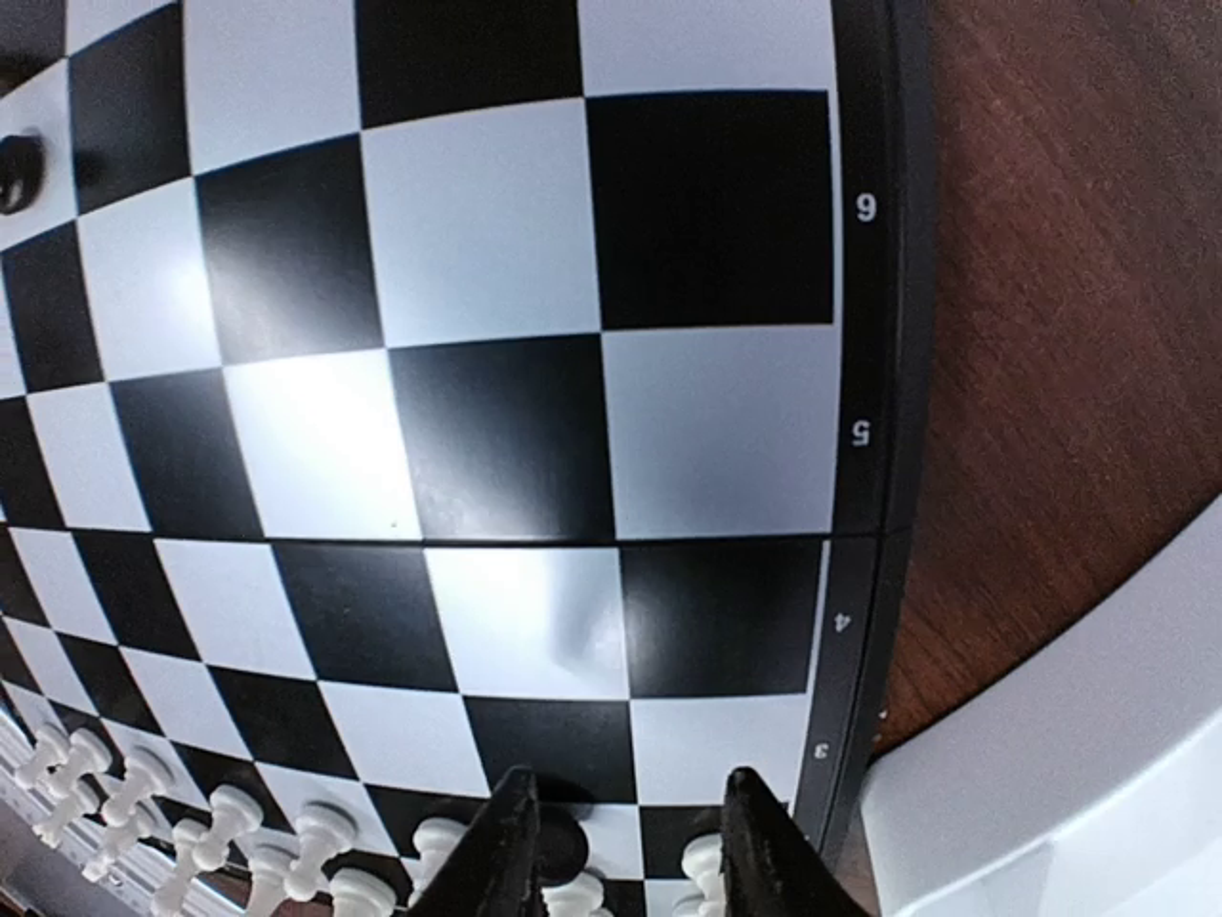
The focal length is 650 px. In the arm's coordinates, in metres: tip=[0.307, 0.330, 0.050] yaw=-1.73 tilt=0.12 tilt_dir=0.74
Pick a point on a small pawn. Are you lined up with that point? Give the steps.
Small pawn: pixel (235, 812)
Where the gripper would land: (640, 717)
Gap right in the image ≈ -0.106 m
Gap up in the image ≈ -0.050 m
Image right, in the arm's axes = (cos(yaw), sin(yaw)) = (cos(-1.73), sin(-1.73)) = (-0.159, -0.987)
Image up, in the arm's axes = (-sin(yaw), cos(yaw)) = (0.987, -0.159)
Move = gap right * image right + gap up * image up = -0.106 * (-0.159, -0.987) + (-0.050) * (0.987, -0.159) = (-0.032, 0.113) m
Target = tip + move = (0.307, 0.330) + (-0.032, 0.113) = (0.275, 0.443) m
Distance to move = sqrt((-0.032)^2 + 0.113^2) = 0.117 m
Lined up (within 0.02 m)? 0.117 >= 0.02, so no
